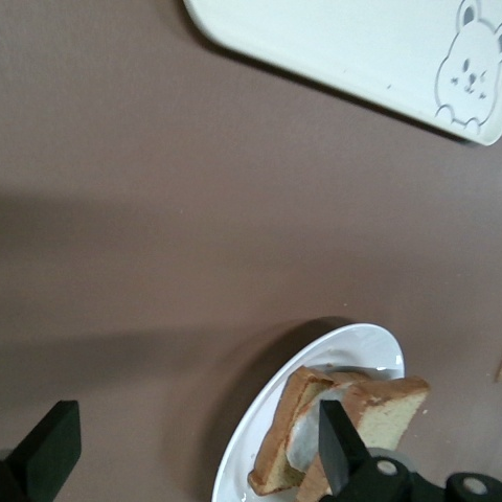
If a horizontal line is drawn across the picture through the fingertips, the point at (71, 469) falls below it.
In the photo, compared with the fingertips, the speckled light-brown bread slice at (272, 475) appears lower.
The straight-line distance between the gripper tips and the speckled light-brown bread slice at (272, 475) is 182 millimetres.
